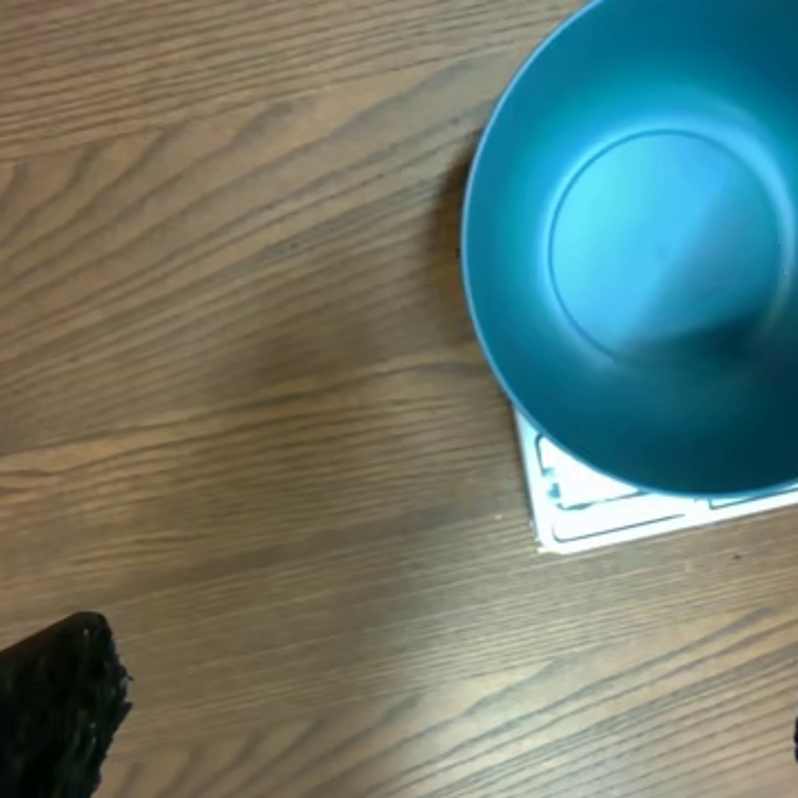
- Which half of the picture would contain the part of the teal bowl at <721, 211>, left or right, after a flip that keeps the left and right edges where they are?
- right
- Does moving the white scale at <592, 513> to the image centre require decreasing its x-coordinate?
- yes
